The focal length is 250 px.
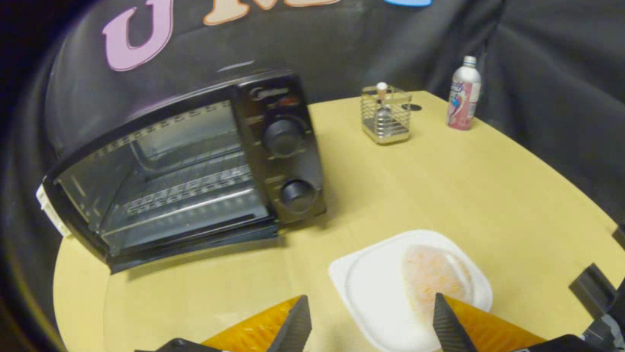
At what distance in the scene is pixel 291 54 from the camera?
607 millimetres

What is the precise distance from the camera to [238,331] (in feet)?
0.313

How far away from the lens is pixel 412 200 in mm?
320

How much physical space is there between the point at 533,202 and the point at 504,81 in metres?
0.733

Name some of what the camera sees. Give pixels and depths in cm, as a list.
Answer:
- pale yellow table (510, 211): 26.2 cm

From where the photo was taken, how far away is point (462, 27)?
1.887 feet

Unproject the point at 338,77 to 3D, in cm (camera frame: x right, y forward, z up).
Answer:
(5.8, 67.6, 32.9)

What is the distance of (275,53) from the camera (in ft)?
1.961

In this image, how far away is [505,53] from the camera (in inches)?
24.17

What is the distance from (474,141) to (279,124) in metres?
0.433

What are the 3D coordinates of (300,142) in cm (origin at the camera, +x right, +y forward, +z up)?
(-1.2, 22.5, 3.5)

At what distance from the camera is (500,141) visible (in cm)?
43.6

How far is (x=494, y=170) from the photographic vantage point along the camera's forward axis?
1.148 ft

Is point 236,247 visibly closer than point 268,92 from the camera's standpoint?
No

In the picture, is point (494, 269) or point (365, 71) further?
point (365, 71)

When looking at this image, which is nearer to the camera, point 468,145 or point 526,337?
point 526,337

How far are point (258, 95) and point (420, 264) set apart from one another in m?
0.231

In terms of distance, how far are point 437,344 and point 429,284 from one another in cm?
6.7
